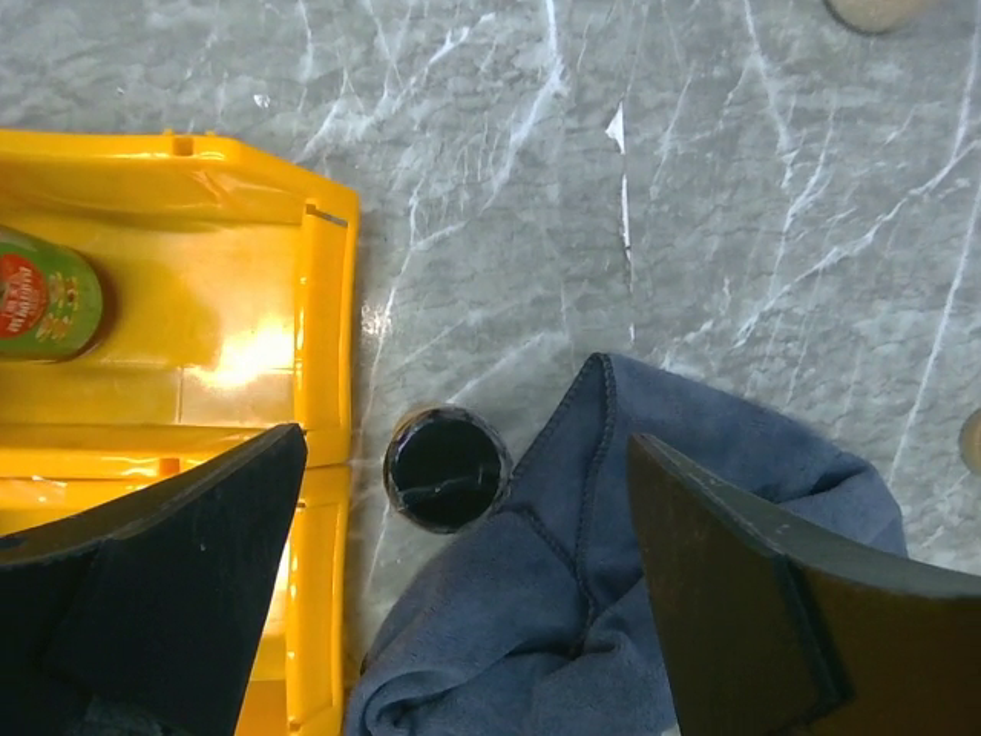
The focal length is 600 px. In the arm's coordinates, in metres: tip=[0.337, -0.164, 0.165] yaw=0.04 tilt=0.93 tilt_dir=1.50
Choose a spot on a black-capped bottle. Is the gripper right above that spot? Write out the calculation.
Black-capped bottle: at (445, 469)
Spot straight below the gripper: (449, 432)
Error right in the image ≈ 0.000 m
Error up in the image ≈ -0.011 m
Image right, in the arm's axes = (cos(yaw), sin(yaw)) = (cos(0.04), sin(0.04)) = (0.999, 0.040)
Image up, in the arm's axes = (-sin(yaw), cos(yaw)) = (-0.040, 0.999)
Move = error right · image right + error up · image up = 0.000 · (0.999, 0.040) + (-0.011) · (-0.040, 0.999) = (0.000, -0.011) m
New position = tip + move = (0.337, -0.164) + (0.000, -0.011) = (0.337, -0.175) m
Length of the move = √(0.000² + (-0.011)²) = 0.011 m
Lined up (within 0.02 m)? 0.011 < 0.02, so yes
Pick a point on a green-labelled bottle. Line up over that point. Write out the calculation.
Green-labelled bottle: at (46, 293)
Spot straight below the gripper: (449, 432)
Error right in the image ≈ -0.146 m
Error up in the image ≈ 0.048 m
Image right, in the arm's axes = (cos(yaw), sin(yaw)) = (cos(0.04), sin(0.04)) = (0.999, 0.040)
Image up, in the arm's axes = (-sin(yaw), cos(yaw)) = (-0.040, 0.999)
Move = error right · image right + error up · image up = -0.146 · (0.999, 0.040) + 0.048 · (-0.040, 0.999) = (-0.148, 0.042) m
New position = tip + move = (0.337, -0.164) + (-0.148, 0.042) = (0.189, -0.122) m
Length of the move = √((-0.148)² + 0.042²) = 0.154 m
Lined up to begin with (within 0.02 m)? 0.154 ≥ 0.02, so no
